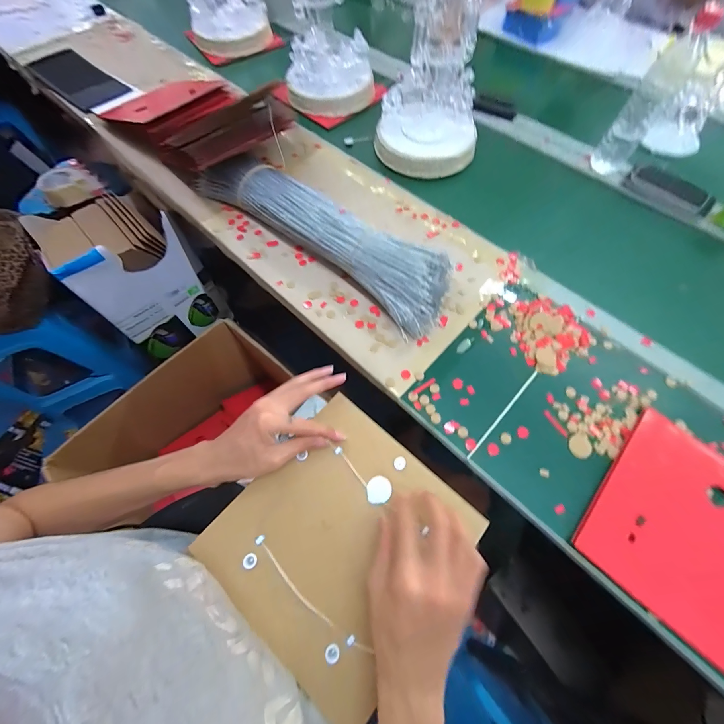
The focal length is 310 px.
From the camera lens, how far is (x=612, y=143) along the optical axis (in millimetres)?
604

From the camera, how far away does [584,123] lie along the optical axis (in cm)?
100.3

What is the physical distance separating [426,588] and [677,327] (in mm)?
858

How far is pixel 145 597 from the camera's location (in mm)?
201

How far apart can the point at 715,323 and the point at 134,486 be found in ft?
3.465

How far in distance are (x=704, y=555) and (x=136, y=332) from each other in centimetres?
114.9

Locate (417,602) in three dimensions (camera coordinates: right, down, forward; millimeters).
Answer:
(43, 184, 237)

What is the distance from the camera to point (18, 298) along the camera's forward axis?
798mm

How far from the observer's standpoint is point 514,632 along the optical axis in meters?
0.847

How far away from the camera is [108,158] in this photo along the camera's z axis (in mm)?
1298

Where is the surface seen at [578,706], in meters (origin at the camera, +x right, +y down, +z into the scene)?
(0.469, 0.744, 0.670)

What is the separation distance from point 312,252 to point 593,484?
53.4 centimetres

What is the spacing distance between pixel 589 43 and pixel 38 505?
1.612 meters

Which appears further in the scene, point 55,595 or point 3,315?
point 3,315

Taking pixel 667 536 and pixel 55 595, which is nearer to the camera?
pixel 55 595

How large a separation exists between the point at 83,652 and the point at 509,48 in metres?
1.380

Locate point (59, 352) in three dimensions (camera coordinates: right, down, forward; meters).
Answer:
(-0.932, -0.030, 0.955)

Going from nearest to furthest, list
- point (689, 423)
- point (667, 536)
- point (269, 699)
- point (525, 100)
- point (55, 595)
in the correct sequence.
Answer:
point (55, 595) → point (269, 699) → point (667, 536) → point (689, 423) → point (525, 100)

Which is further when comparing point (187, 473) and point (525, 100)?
point (525, 100)

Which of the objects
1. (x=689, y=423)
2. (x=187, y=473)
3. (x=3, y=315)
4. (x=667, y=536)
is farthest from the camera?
(x=3, y=315)

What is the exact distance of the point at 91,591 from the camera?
18.1 centimetres

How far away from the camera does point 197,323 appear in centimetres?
94.8

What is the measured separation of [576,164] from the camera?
0.662m
